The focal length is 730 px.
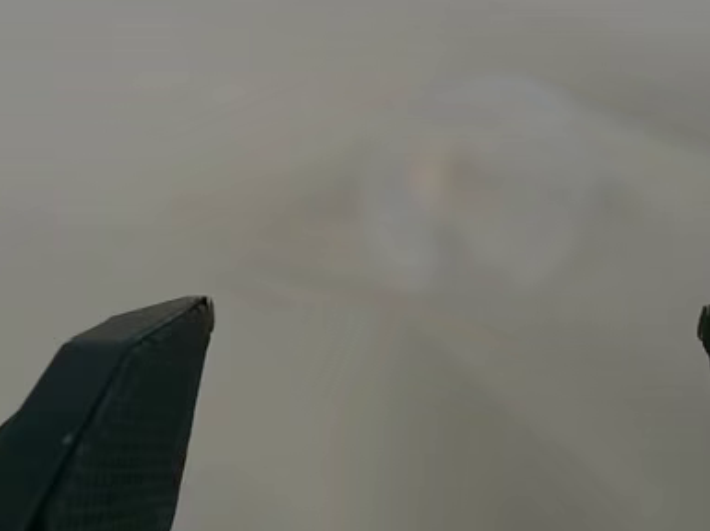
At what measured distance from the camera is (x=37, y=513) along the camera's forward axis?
5.8cm

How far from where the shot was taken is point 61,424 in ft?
0.211

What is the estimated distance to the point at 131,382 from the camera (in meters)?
0.073

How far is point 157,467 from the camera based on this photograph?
8.0cm

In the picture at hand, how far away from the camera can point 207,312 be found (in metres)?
0.100

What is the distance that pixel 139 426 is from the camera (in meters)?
0.074
